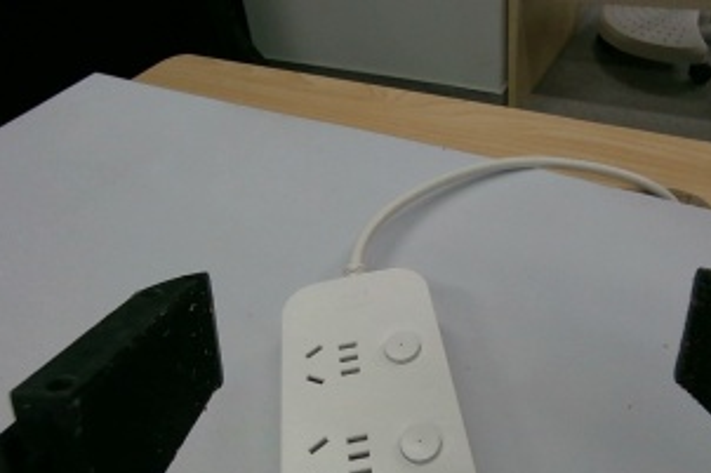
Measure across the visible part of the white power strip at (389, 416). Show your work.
True size ≈ 6.7 cm
Opposite edges: (283, 416), (460, 416)
Size in pixels = 460 - 283 = 177 px
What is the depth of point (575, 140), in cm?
38.5
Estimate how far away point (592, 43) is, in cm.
190.9
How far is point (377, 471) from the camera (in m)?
0.175
